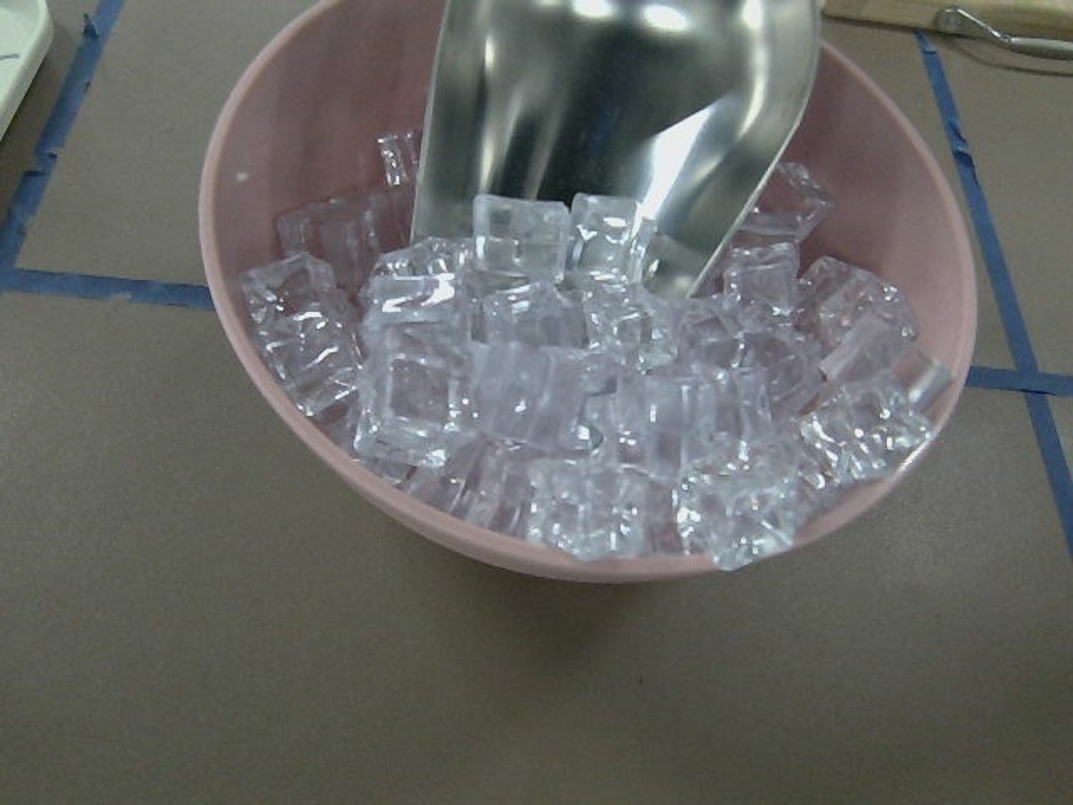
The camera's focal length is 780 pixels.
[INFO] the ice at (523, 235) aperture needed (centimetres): 2.6
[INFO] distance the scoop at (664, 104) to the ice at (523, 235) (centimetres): 5.9
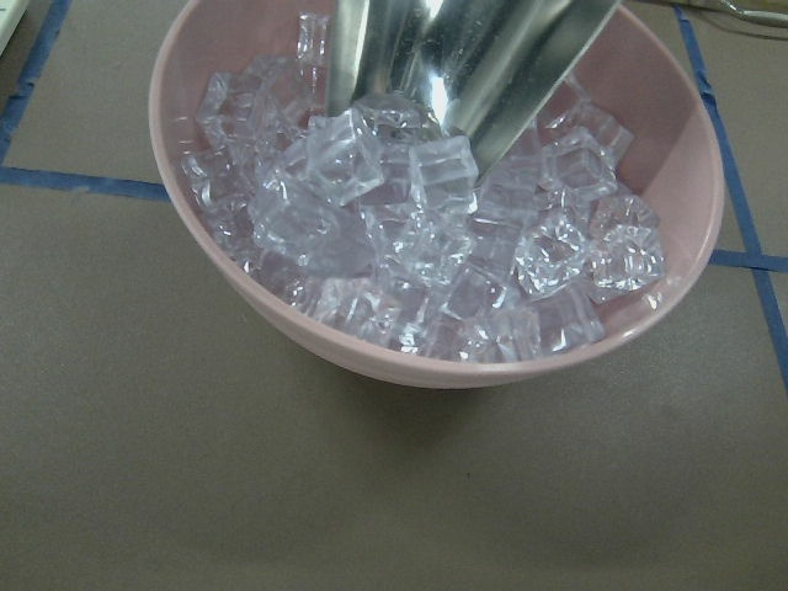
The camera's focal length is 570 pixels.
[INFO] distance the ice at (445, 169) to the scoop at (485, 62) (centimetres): 4.5
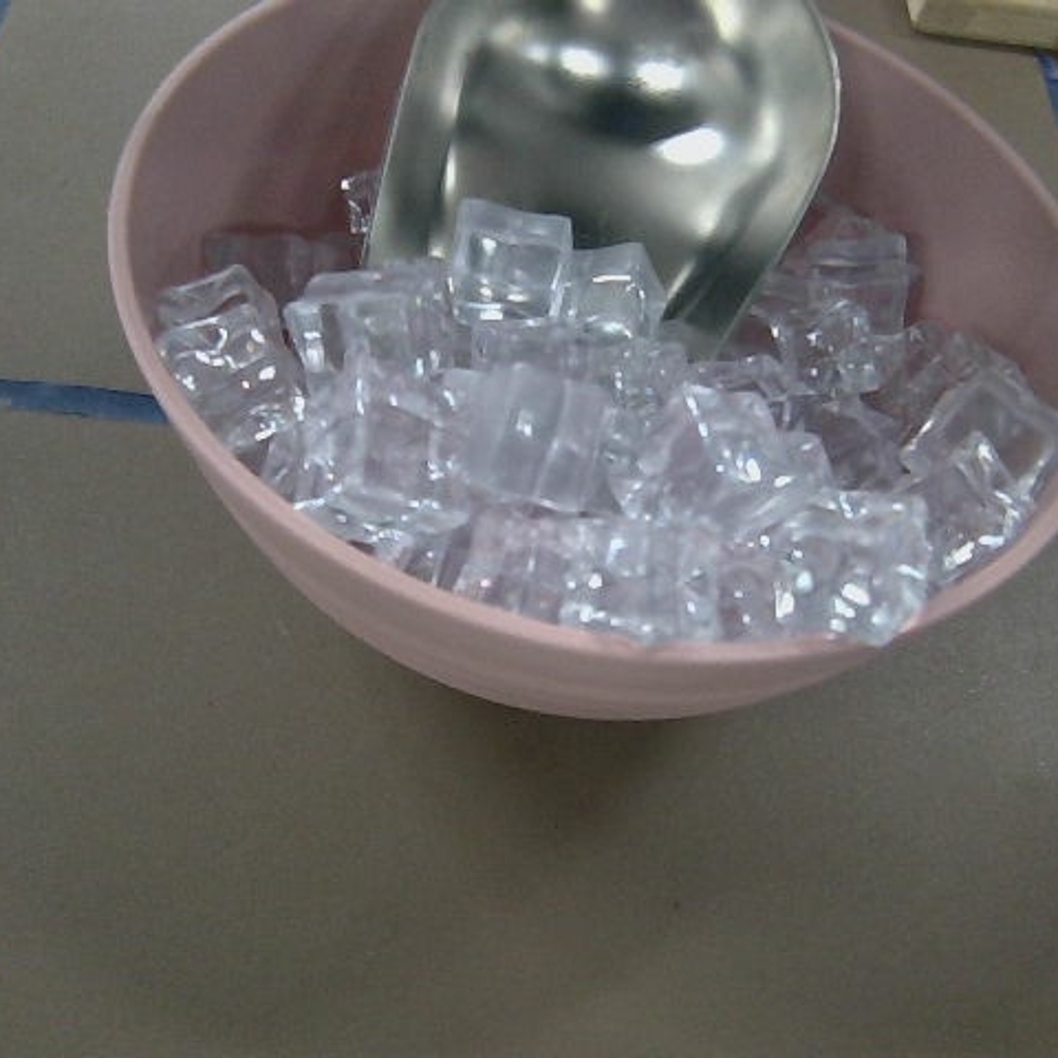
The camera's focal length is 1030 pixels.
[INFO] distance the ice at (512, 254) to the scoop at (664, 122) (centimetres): 5.6
